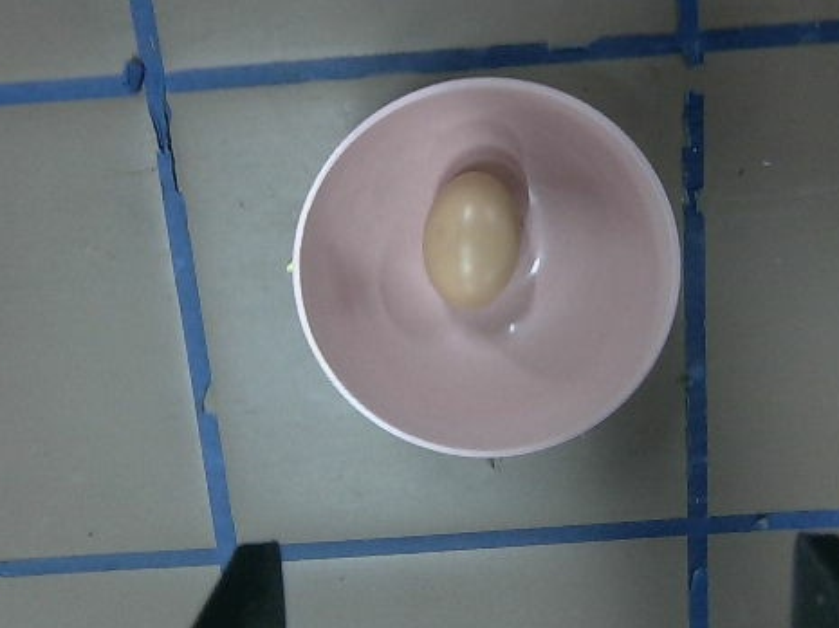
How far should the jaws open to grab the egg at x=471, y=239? About 0.045 m.
